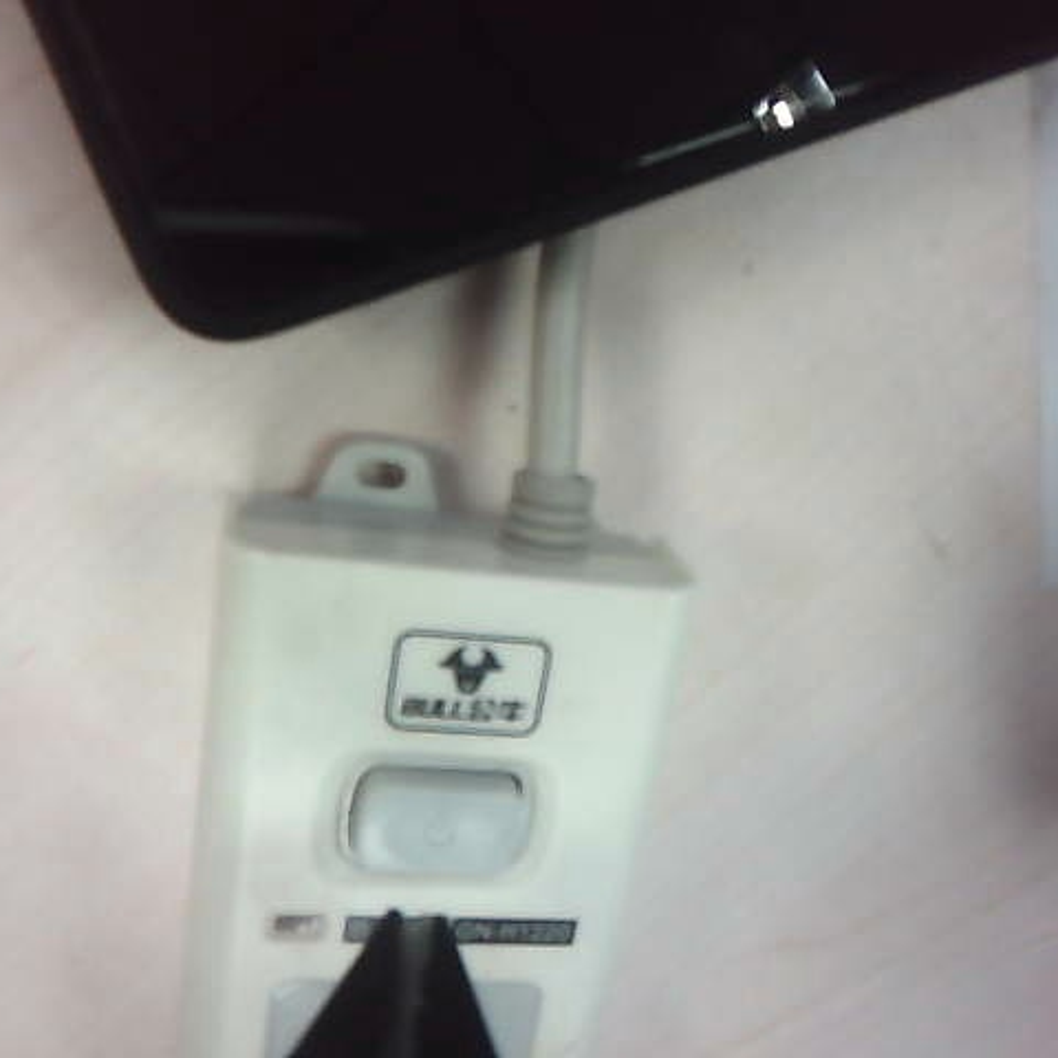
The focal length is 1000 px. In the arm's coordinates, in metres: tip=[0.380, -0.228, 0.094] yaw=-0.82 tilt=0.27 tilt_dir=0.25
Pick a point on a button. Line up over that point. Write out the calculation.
Button: pixel (437, 812)
Spot straight below the gripper: (407, 789)
Error right in the image ≈ 0.004 m
Error up in the image ≈ -0.003 m
Image right, in the arm's axes = (cos(yaw), sin(yaw)) = (cos(-0.82), sin(-0.82)) = (0.682, -0.731)
Image up, in the arm's axes = (-sin(yaw), cos(yaw)) = (0.731, 0.682)
Move = error right × image right + error up × image up = 0.004 × (0.682, -0.731) + (-0.003) × (0.731, 0.682) = (0.001, -0.005) m
Target = tip + move = (0.380, -0.228) + (0.001, -0.005) = (0.381, -0.233) m
Distance to move = √(0.001² + (-0.005)²) = 0.005 m
Lined up already (within 0.02 m)? 0.005 < 0.02, so yes
